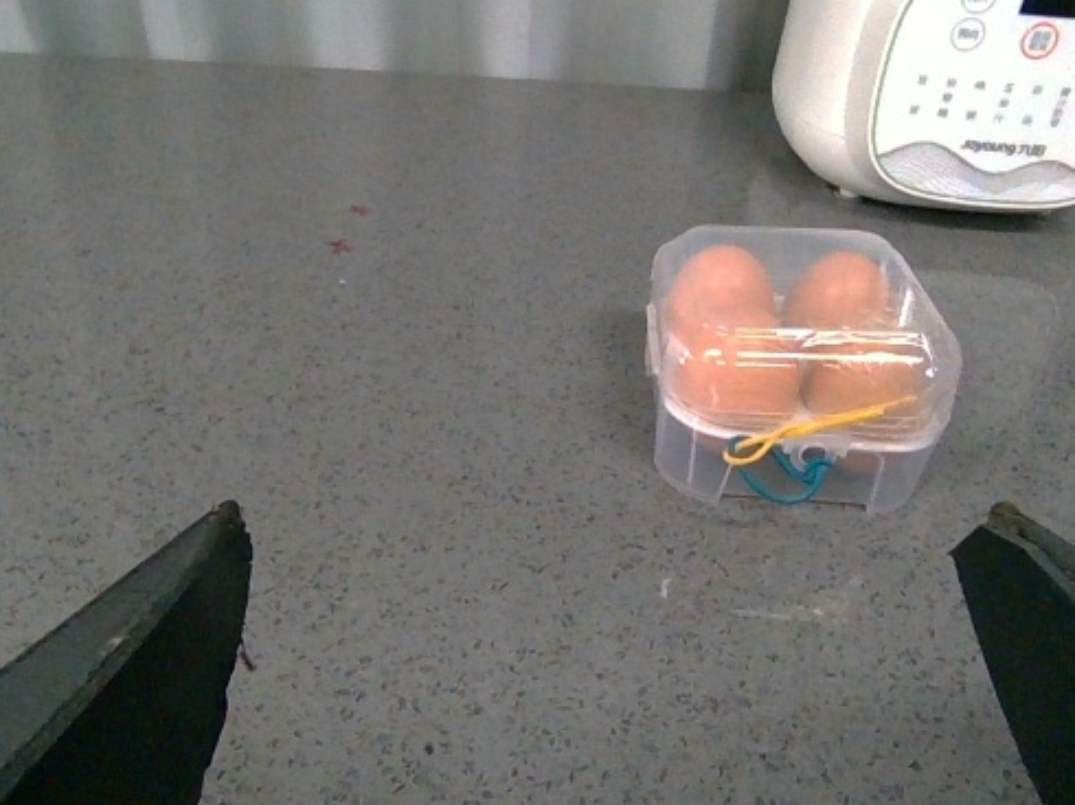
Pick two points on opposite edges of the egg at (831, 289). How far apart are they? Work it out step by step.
Actual size ≈ 3.5 cm
Opposite edges: (790, 289), (887, 289)
Size in the image = 887 - 790 = 97 px
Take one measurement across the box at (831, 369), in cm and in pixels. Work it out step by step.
Actual size ≈ 10.1 cm
Opposite edges: (648, 361), (957, 376)
Size in the image = √((957 - 648)² + (376 - 361)²) = 309 px
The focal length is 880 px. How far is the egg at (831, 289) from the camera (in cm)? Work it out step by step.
Depth = focal length · actual size / size in the image = 880 · 3.5 / 97 = 31.8 cm
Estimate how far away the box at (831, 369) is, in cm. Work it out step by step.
Depth = focal length · actual size / size in the image = 880 · 10.1 / 309 = 28.8 cm
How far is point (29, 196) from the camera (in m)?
0.50
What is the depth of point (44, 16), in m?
0.74
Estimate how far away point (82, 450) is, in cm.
31.6
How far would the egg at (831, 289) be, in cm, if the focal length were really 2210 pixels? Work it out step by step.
Depth = focal length · actual size / size in the image = 2210 · 3.5 / 97 = 79.7 cm
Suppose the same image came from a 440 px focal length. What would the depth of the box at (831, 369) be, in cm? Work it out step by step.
Depth = focal length · actual size / size in the image = 440 · 10.1 / 309 = 14.4 cm
